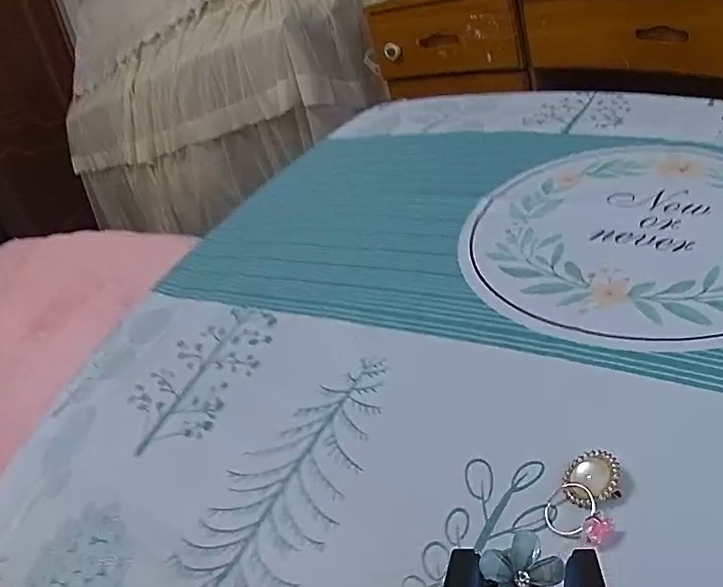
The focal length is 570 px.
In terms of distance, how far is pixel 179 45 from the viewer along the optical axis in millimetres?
1427

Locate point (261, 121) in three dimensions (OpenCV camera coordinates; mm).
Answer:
(-253, -414, 1303)

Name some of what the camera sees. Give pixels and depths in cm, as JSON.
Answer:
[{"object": "pearl brooch", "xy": [595, 476], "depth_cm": 15.7}, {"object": "wooden dresser", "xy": [680, 39], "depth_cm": 74.0}]

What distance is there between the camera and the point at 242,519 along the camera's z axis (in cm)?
20.2

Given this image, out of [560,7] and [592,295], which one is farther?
[560,7]

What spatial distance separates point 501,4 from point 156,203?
1.29 m

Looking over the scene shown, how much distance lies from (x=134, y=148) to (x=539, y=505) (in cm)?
183.9

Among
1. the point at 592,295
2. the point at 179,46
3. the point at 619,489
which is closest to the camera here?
the point at 619,489

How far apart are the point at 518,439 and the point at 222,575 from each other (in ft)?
0.39

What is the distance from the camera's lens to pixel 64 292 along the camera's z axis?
0.93 metres

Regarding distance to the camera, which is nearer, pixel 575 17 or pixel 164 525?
pixel 164 525

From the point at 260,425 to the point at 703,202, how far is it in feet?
0.83

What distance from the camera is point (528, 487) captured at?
0.17 metres

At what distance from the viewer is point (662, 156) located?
1.059 feet

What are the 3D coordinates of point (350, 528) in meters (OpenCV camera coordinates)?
(-0.006, 0.078, 0.180)

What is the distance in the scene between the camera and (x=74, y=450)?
0.29 metres

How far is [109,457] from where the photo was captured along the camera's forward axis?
27.1 centimetres

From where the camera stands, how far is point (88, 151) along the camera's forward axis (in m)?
2.00
